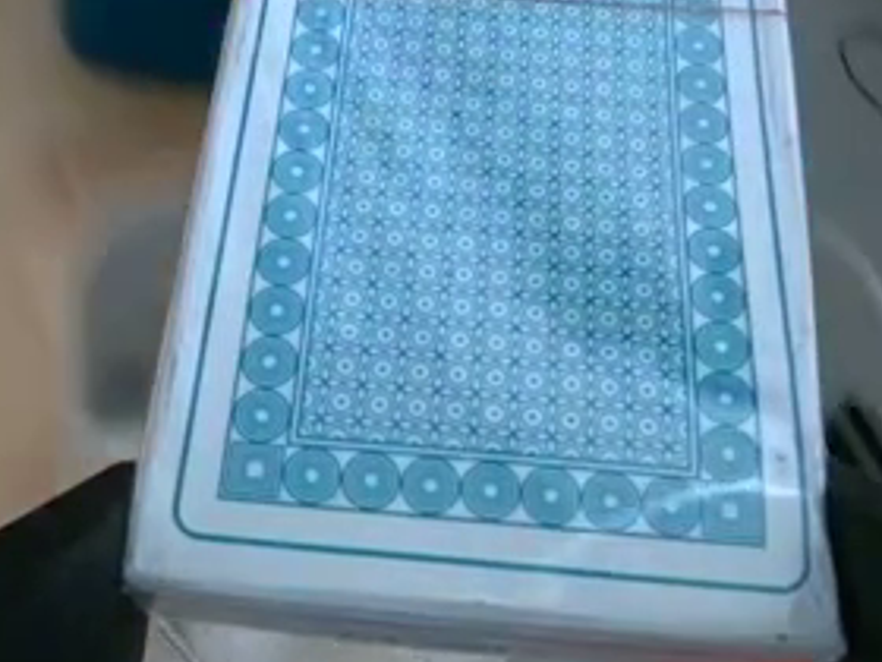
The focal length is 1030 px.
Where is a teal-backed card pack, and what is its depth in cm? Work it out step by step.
Location: (480, 449)
Edges: (187, 243), (812, 294)
Size in pixels = sqrt((812 - 187)^2 + (294 - 243)^2) = 627 px
True size ≈ 6.4 cm
Distance from the camera = focal length * true size / size in pixels = 1030 * 6.4 / 627 = 10.5 cm
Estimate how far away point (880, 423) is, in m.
0.25
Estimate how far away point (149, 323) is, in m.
0.27
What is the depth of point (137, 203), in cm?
28.0
